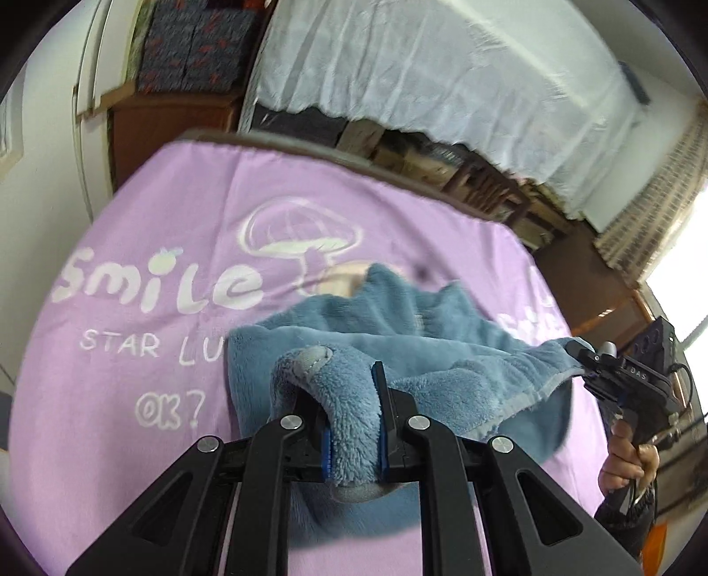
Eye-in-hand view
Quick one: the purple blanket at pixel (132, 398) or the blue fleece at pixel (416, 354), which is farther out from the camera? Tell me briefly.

The farther one is the blue fleece.

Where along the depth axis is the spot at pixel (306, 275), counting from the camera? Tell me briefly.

The camera is 286 mm from the spot at pixel (306, 275).

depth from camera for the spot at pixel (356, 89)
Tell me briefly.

That's 771 mm.

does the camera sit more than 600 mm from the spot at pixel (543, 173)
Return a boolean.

true

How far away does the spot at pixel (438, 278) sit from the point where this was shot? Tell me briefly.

That's 379 mm.

